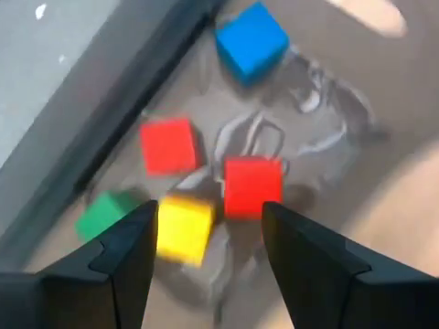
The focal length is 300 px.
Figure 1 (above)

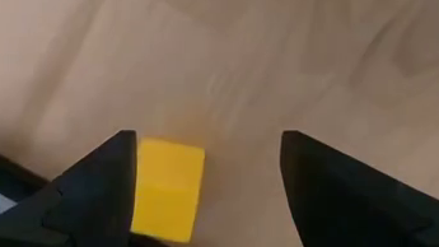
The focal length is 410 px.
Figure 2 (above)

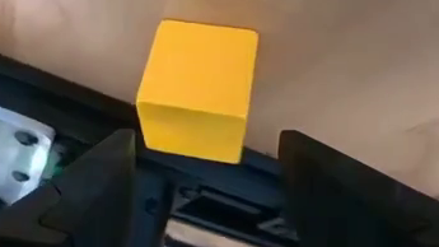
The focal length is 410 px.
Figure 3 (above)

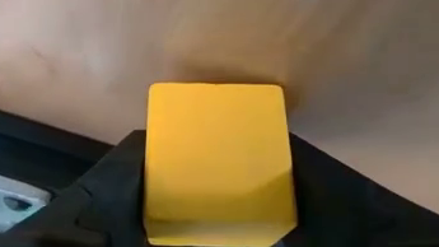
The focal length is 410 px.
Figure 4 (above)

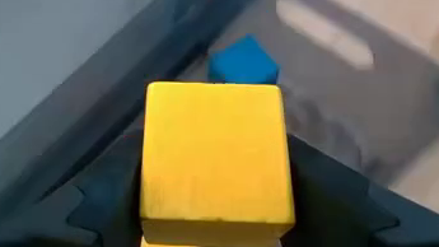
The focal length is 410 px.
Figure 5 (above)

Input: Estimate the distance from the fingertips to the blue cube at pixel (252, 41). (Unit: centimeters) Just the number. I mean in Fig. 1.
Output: 10.5
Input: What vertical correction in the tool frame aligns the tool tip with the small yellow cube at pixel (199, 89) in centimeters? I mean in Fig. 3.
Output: 1.7 up
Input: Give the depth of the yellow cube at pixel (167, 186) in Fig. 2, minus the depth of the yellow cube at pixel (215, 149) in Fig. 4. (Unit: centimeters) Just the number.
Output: 8.4
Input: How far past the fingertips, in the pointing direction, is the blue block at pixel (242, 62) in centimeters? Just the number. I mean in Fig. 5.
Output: 13.2
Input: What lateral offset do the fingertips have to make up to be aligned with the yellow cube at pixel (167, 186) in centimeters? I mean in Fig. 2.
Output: 1.0 left
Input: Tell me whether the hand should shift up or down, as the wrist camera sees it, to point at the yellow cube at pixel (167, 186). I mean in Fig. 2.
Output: down
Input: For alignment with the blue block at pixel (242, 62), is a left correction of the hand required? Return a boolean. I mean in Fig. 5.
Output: false
